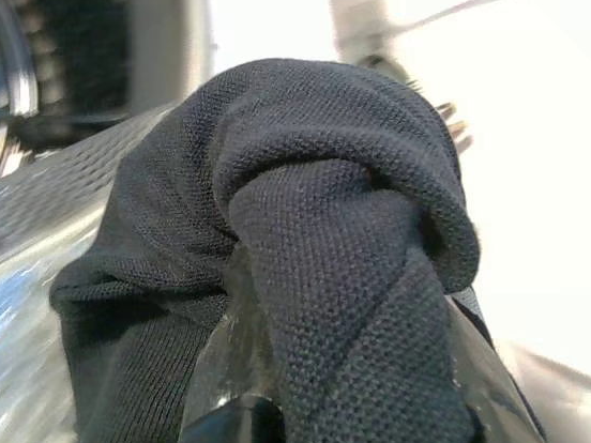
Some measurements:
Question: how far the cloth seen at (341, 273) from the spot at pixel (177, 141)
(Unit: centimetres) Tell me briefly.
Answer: Roughly 5.3 cm.

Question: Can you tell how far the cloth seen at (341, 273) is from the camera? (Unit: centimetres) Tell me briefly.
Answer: About 5.3 cm from the camera.

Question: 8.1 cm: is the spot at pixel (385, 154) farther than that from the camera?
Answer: No

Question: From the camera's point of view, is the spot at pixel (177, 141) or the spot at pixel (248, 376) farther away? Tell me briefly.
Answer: The spot at pixel (177, 141), it's more distant.

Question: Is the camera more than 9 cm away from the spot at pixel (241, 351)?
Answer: No

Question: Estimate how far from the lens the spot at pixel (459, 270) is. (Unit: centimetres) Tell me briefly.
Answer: Roughly 6.9 cm from the viewpoint.

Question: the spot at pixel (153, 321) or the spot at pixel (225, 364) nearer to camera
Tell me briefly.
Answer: The spot at pixel (225, 364) is closer.

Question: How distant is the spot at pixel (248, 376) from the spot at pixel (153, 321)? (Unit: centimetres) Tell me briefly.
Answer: Around 5.0 cm, point to point.

